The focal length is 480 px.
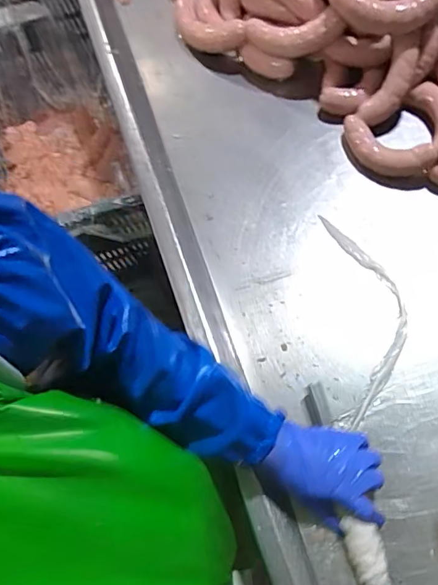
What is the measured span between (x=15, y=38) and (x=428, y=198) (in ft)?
3.035

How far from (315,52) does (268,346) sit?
0.431 m

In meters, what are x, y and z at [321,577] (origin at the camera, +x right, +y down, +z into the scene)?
(0.119, 0.330, 0.480)

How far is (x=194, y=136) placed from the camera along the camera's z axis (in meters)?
0.783

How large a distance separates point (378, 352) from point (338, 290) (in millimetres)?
100

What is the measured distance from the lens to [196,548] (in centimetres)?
42.9

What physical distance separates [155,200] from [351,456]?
45.1cm

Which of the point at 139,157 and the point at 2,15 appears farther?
the point at 2,15

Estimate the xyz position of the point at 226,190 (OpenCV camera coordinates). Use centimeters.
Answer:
(2.9, -12.8, 73.3)

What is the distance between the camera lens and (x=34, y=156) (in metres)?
1.285

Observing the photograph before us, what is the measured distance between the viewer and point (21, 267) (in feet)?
1.106

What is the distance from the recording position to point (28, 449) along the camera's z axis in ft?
0.889

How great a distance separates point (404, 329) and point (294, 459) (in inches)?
9.34

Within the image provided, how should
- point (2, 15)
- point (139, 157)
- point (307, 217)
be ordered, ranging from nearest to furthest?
1. point (307, 217)
2. point (139, 157)
3. point (2, 15)

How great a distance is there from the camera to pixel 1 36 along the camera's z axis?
1.205 m

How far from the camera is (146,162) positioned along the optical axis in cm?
76.8

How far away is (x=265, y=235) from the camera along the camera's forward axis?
27.14 inches

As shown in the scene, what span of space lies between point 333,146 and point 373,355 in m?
0.318

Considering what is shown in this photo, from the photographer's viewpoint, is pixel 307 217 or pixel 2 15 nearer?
pixel 307 217

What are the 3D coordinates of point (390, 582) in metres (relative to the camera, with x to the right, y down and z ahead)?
(0.194, 0.330, 0.455)

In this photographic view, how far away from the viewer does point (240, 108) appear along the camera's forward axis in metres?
0.801

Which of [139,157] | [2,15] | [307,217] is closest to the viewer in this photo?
[307,217]
